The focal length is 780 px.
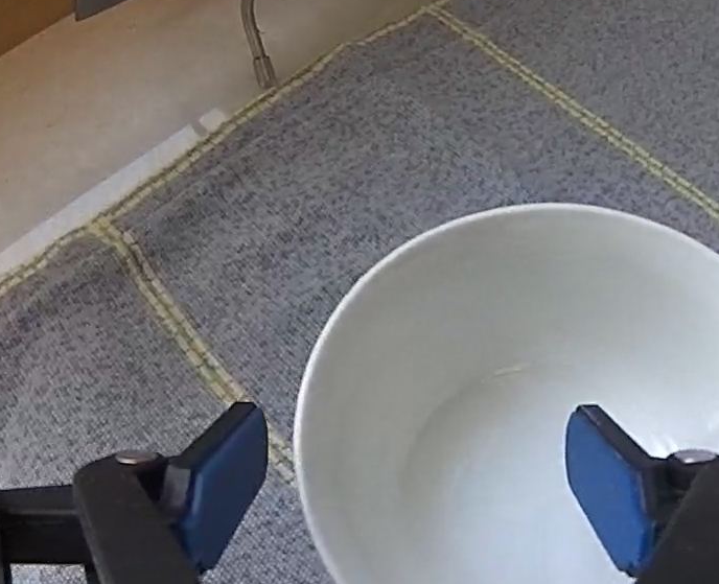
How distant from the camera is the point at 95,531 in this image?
86 mm

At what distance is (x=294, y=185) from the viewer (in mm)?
243

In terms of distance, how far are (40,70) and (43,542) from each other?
24.1 cm

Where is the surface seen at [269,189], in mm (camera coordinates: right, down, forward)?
(-29, -32, 243)

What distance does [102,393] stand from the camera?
204 mm

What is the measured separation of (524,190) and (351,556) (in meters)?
0.135

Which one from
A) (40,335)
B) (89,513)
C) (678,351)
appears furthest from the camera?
(40,335)

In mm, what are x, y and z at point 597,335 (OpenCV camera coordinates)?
(56, 11, 179)

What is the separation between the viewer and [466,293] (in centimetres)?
17.6

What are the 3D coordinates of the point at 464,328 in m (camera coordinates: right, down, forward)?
(0.024, 0.009, 0.179)

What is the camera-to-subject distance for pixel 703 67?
27.6cm

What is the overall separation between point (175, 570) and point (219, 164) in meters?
0.184

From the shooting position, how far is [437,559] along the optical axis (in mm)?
161

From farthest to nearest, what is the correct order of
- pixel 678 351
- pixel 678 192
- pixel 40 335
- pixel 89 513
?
1. pixel 678 192
2. pixel 40 335
3. pixel 678 351
4. pixel 89 513

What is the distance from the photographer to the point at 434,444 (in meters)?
0.178

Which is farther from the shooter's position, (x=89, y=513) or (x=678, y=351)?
(x=678, y=351)

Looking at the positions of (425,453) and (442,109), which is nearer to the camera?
(425,453)

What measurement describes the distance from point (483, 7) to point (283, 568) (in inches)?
8.80

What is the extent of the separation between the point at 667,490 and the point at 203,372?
13.8cm

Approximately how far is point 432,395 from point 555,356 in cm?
3.2

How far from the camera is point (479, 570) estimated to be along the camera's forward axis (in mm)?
160

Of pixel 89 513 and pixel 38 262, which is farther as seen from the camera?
pixel 38 262

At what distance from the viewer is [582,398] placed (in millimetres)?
182
